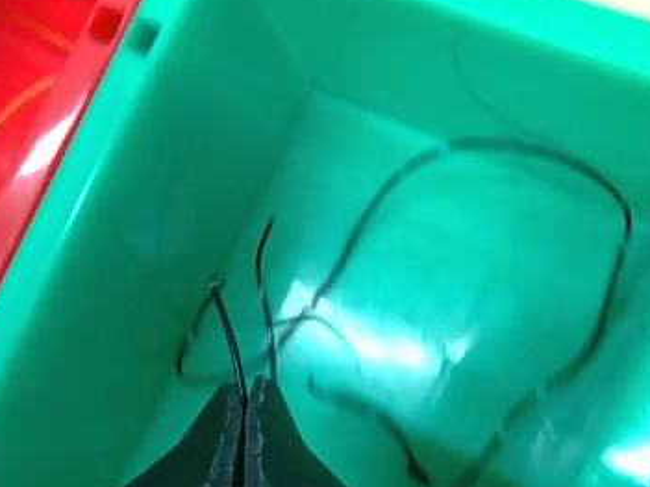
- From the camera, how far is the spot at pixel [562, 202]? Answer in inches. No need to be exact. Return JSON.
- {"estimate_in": 8}
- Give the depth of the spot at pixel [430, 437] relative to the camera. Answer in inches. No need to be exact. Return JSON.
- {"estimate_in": 8}
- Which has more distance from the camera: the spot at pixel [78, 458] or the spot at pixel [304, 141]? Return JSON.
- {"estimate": "spot at pixel [304, 141]"}
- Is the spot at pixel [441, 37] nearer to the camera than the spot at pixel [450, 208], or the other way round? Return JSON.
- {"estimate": "spot at pixel [441, 37]"}
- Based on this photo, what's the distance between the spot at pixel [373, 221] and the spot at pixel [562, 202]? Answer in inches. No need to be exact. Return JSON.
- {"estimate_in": 2}
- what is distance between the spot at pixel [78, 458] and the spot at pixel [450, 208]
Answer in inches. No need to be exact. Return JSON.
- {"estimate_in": 5}
